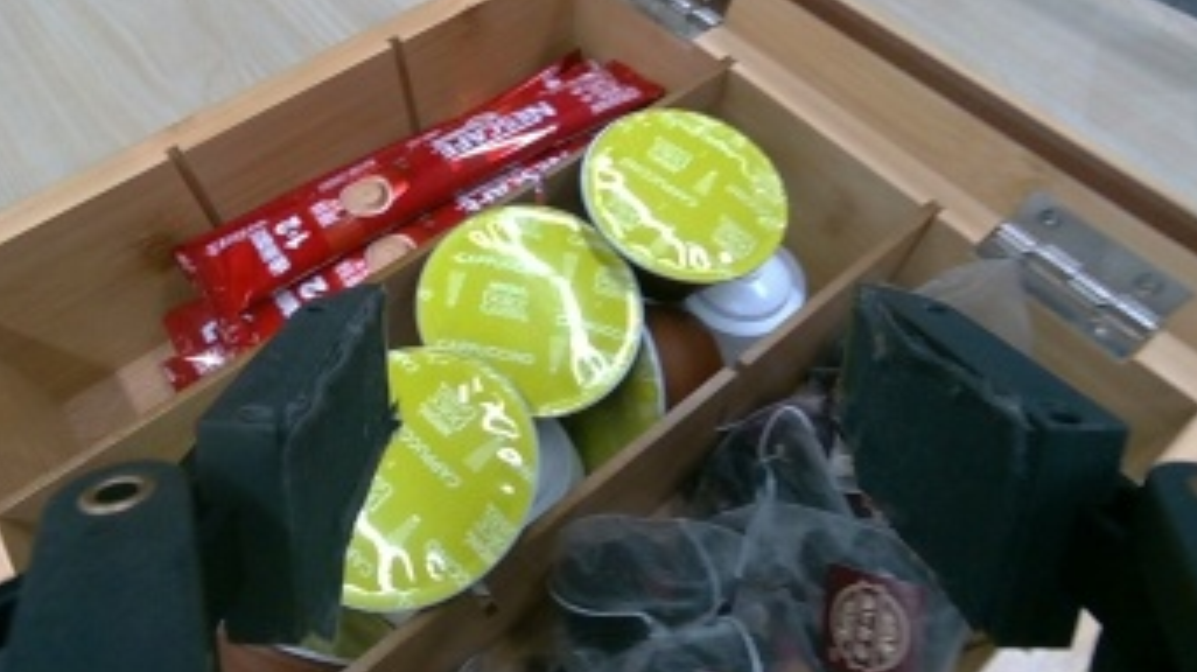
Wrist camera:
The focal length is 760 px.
If some code reports x(the yellow-green disc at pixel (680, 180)) < x(the red sachet at pixel (362, 201)) for this photo, which way across the image, left or right, does its x-axis run?
=> Left.
If the robot clears objects from right to left in the image, which does it pick first, the red sachet at pixel (362, 201) or the yellow-green disc?
=> The yellow-green disc.
